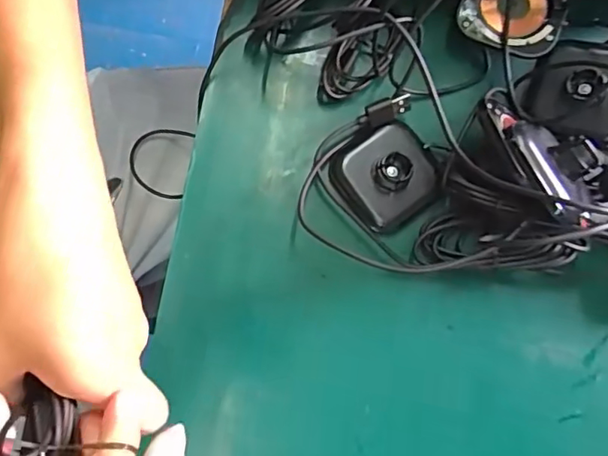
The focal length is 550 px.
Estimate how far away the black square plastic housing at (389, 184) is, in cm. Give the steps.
Endpoints: (349, 206), (427, 152)
True size ≈ 5.6 cm
Size in pixels = √((427 - 349)² + (206 - 152)²) = 95 px
Depth = focal length × true size / size in pixels = 550 × 5.6 / 95 = 32.4 cm
